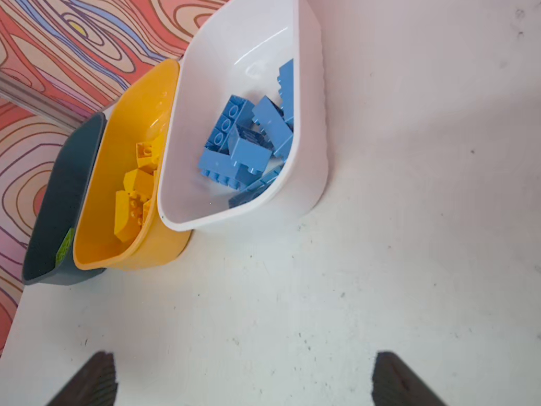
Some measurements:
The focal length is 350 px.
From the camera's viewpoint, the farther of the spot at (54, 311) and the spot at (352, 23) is the spot at (54, 311).
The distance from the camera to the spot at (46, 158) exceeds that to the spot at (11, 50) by 14cm.
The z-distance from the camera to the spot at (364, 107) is 30cm.
